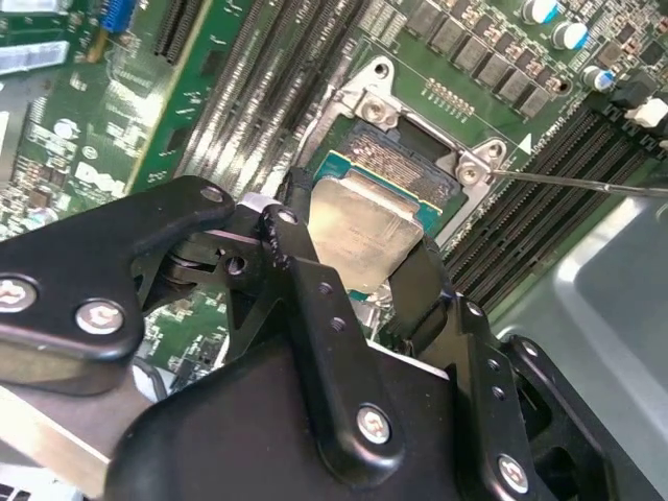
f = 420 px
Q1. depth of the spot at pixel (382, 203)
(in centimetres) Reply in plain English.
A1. The depth of the spot at pixel (382, 203) is 14 cm.

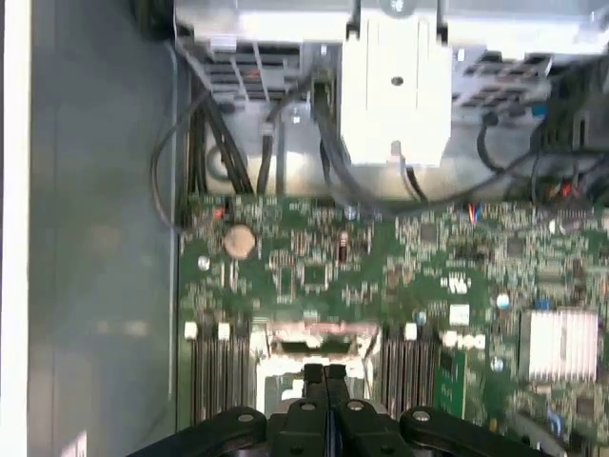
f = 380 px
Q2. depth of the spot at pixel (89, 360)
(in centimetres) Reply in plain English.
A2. The depth of the spot at pixel (89, 360) is 15 cm.

